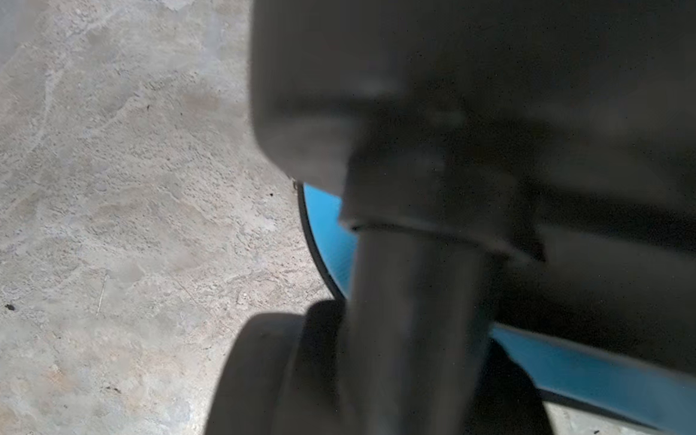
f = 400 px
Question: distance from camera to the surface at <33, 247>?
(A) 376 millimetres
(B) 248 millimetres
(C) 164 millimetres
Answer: B

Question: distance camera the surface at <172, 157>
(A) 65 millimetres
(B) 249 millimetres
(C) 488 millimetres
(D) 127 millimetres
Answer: B

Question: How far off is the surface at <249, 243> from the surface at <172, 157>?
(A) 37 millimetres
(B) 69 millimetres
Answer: B

